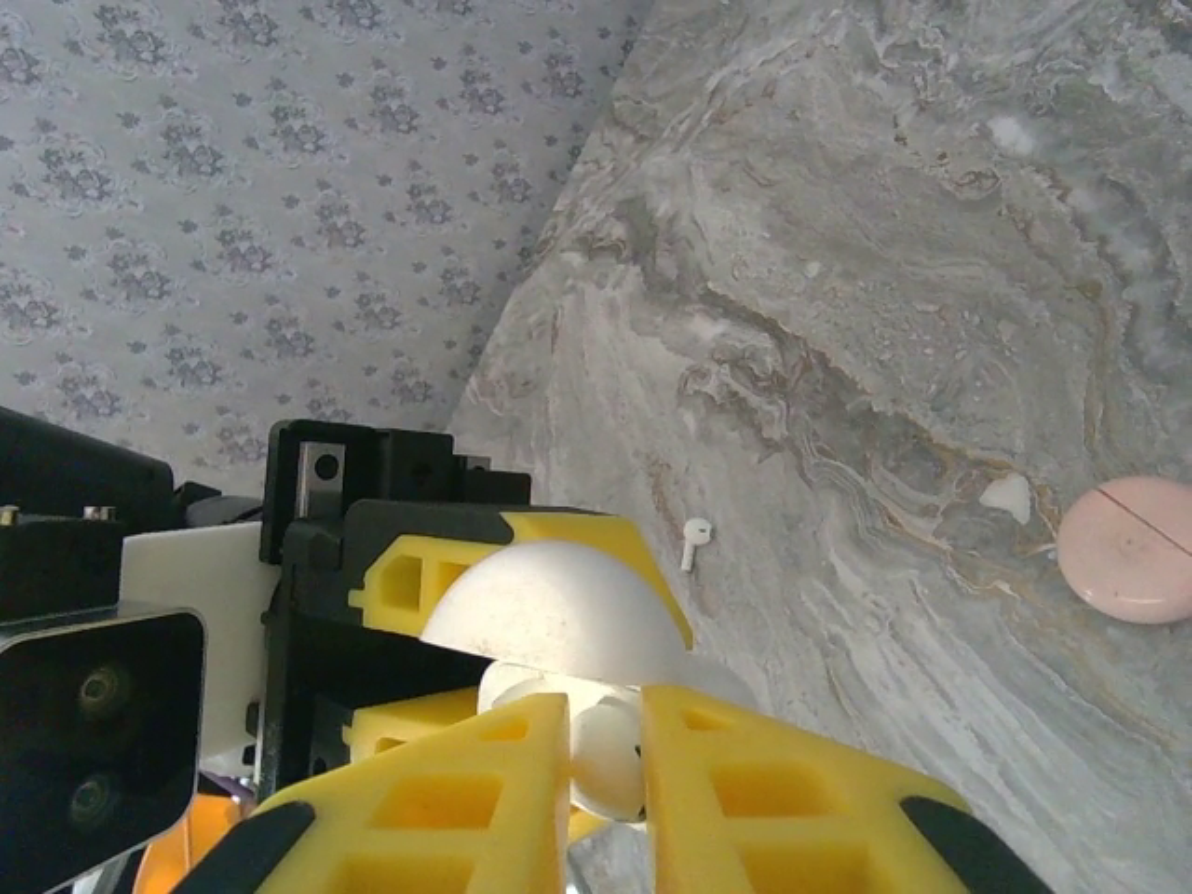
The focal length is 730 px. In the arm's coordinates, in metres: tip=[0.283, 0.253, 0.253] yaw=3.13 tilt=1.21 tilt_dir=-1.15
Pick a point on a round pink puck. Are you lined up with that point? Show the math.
Round pink puck: at (1124, 544)
Spot straight below the gripper: (606, 723)
Offset right in the picture ≈ 0.023 m
Offset up in the picture ≈ 0.079 m
Picture right, in the arm's axes = (cos(yaw), sin(yaw)) = (cos(3.13), sin(3.13)) = (-1.000, 0.012)
Picture up, in the arm's axes = (-sin(yaw), cos(yaw)) = (-0.012, -1.000)
Move = offset right * picture right + offset up * picture up = 0.023 * (-1.000, 0.012) + 0.079 * (-0.012, -1.000) = (-0.024, -0.079) m
Target = tip + move = (0.283, 0.253) + (-0.024, -0.079) = (0.259, 0.174) m
Length of the move = sqrt((-0.024)^2 + (-0.079)^2) = 0.083 m
Lined up (within 0.02 m)? 0.083 >= 0.02, so no
